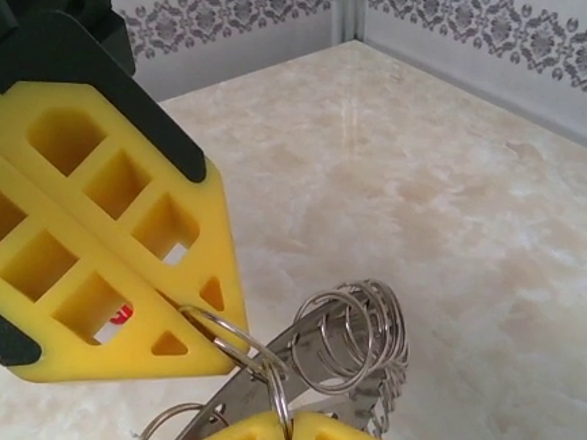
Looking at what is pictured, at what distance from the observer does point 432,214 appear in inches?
19.72

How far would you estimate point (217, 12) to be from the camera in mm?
762

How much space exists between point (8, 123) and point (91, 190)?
0.055 ft

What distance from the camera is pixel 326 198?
0.53 metres

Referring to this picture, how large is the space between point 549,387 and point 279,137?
1.280 ft

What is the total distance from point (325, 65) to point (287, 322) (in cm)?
47.5

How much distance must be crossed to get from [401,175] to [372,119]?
0.388 ft

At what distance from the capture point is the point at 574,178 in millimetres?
533

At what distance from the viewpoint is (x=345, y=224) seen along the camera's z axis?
496 mm

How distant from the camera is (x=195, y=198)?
100 mm

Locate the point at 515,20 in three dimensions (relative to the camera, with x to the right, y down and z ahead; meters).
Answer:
(0.266, -0.237, 0.642)

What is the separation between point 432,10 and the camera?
29.35 inches

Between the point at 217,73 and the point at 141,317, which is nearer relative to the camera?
the point at 141,317

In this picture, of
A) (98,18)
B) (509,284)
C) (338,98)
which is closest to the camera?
(98,18)

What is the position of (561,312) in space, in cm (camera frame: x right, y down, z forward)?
(20.4, 7.0, 40.2)

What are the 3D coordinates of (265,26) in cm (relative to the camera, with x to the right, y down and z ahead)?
(-4.2, -29.3, 81.6)

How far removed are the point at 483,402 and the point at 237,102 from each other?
48.9 centimetres

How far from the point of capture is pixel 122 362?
0.304 feet

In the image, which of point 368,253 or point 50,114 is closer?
point 50,114

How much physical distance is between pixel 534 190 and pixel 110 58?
503 mm

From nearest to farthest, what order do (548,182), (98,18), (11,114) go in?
(11,114)
(98,18)
(548,182)

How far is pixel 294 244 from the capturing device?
478 millimetres
